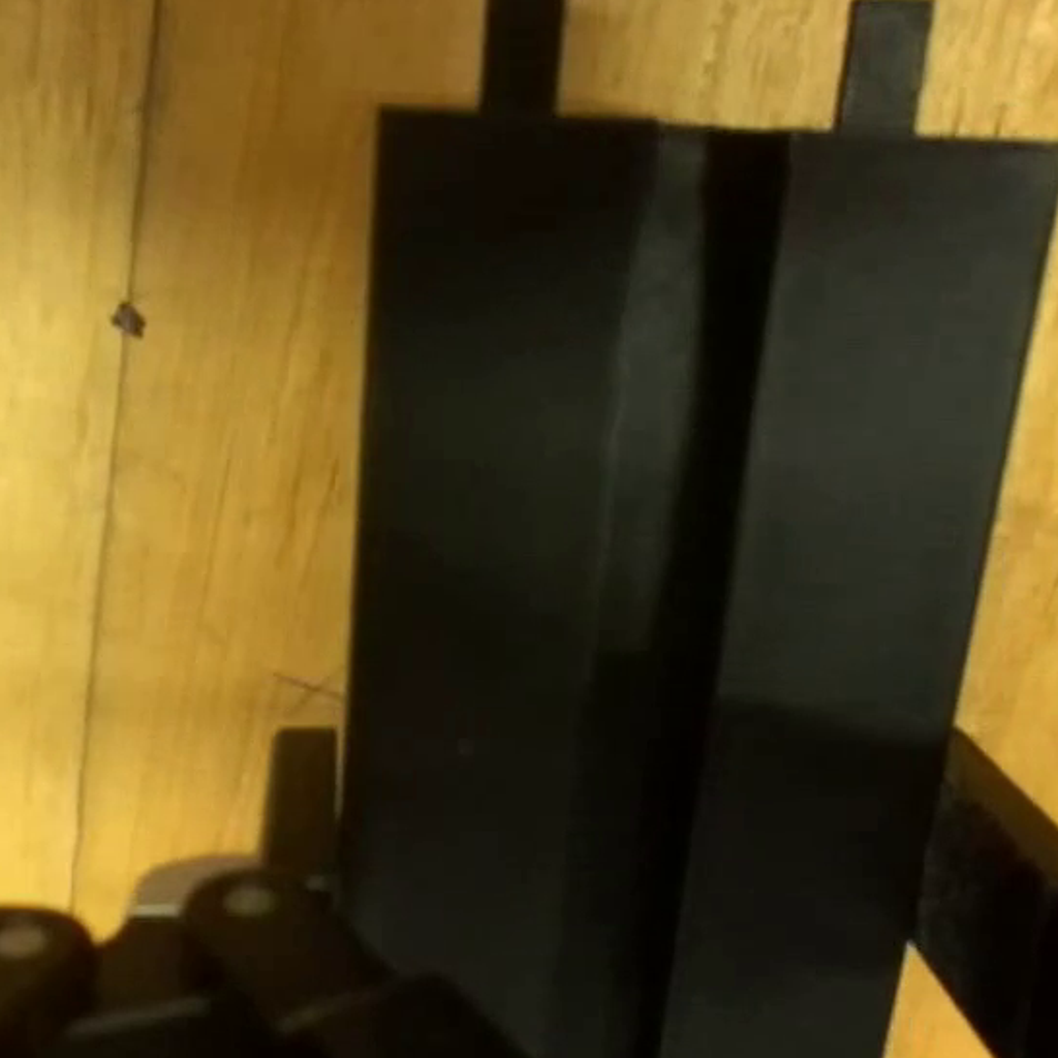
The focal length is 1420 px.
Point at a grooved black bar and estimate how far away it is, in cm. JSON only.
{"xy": [915, 214], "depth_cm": 12.9}
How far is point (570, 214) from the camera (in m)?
0.13
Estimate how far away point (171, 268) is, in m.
0.21
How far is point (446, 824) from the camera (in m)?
0.15
